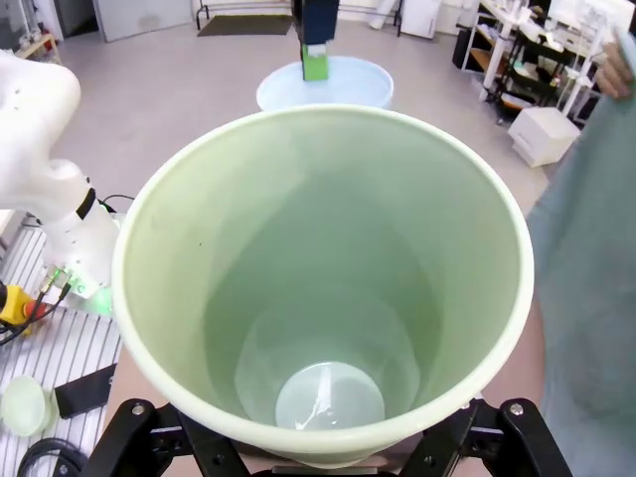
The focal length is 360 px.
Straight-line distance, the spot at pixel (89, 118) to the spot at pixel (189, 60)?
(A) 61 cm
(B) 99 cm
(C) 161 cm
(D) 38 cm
(B) 99 cm
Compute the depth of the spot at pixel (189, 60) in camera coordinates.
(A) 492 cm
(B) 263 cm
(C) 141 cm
(B) 263 cm
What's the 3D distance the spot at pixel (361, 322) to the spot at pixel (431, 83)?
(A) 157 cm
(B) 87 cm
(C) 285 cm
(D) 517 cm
(C) 285 cm
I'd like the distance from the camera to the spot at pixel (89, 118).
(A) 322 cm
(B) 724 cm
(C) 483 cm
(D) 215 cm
(D) 215 cm
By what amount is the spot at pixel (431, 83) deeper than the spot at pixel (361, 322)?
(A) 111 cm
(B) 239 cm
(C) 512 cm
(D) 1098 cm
(B) 239 cm
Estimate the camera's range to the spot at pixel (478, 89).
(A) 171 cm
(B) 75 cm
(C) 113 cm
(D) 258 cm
(D) 258 cm
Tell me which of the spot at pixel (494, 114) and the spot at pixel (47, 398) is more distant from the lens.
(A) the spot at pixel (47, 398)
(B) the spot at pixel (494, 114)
(B) the spot at pixel (494, 114)
